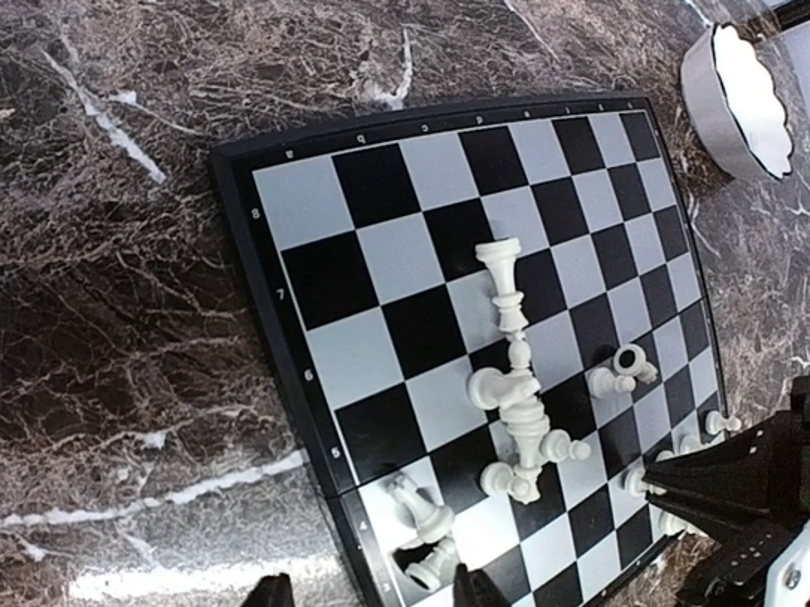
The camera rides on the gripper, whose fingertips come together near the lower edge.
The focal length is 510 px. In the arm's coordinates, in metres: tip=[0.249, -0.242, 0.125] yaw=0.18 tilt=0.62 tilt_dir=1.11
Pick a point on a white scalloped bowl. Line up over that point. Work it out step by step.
White scalloped bowl: at (734, 127)
Going straight down, the gripper lands at: (260, 478)
Error right in the image ≈ 0.317 m
Error up in the image ≈ 0.204 m
Image right, in the arm's axes = (cos(yaw), sin(yaw)) = (cos(0.18), sin(0.18)) = (0.984, 0.179)
Image up, in the arm's axes = (-sin(yaw), cos(yaw)) = (-0.179, 0.984)
Move = error right · image right + error up · image up = 0.317 · (0.984, 0.179) + 0.204 · (-0.179, 0.984) = (0.275, 0.257) m
New position = tip + move = (0.249, -0.242) + (0.275, 0.257) = (0.524, 0.015) m
Distance to move = √(0.275² + 0.257²) = 0.376 m
Lined up before the move (within 0.02 m)? 0.376 ≥ 0.02, so no
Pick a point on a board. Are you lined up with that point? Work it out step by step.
Board: at (360, 218)
Going straight down, the gripper lands at: (260, 478)
Error right in the image ≈ 0.038 m
Error up in the image ≈ 0.103 m
Image right, in the arm's axes = (cos(yaw), sin(yaw)) = (cos(0.18), sin(0.18)) = (0.984, 0.179)
Image up, in the arm's axes = (-sin(yaw), cos(yaw)) = (-0.179, 0.984)
Move = error right · image right + error up · image up = 0.038 · (0.984, 0.179) + 0.103 · (-0.179, 0.984) = (0.019, 0.108) m
New position = tip + move = (0.249, -0.242) + (0.019, 0.108) = (0.268, -0.134) m
Distance to move = √(0.019² + 0.108²) = 0.110 m
Lined up (within 0.02 m)? 0.110 ≥ 0.02, so no
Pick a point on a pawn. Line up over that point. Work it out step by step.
Pawn: at (604, 382)
Going straight down, the gripper lands at: (260, 478)
Error right in the image ≈ 0.163 m
Error up in the image ≈ 0.032 m
Image right, in the arm's axes = (cos(yaw), sin(yaw)) = (cos(0.18), sin(0.18)) = (0.984, 0.179)
Image up, in the arm's axes = (-sin(yaw), cos(yaw)) = (-0.179, 0.984)
Move = error right · image right + error up · image up = 0.163 · (0.984, 0.179) + 0.032 · (-0.179, 0.984) = (0.155, 0.061) m
New position = tip + move = (0.249, -0.242) + (0.155, 0.061) = (0.404, -0.181) m
Distance to move = √(0.155² + 0.061²) = 0.167 m
Lined up before the move (within 0.02 m)? 0.167 ≥ 0.02, so no
